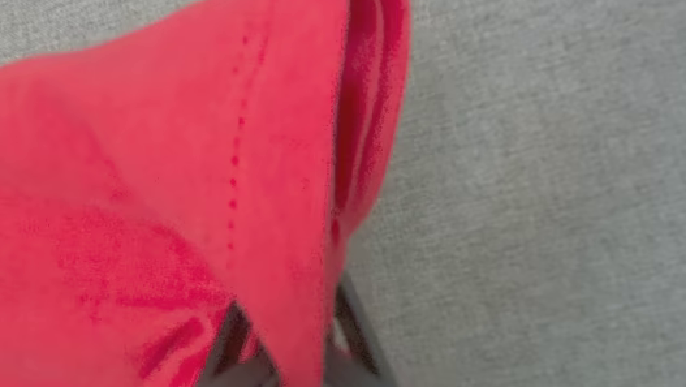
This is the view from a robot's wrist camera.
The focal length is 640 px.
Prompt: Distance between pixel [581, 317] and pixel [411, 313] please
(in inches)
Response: approximately 1.8 in

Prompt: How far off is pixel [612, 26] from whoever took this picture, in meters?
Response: approximately 0.188 m

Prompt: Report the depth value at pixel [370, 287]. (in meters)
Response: approximately 0.183 m

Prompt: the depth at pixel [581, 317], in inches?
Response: approximately 7.0 in

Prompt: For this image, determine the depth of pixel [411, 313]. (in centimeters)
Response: approximately 18.1 cm

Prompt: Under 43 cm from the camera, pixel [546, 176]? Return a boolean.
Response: true

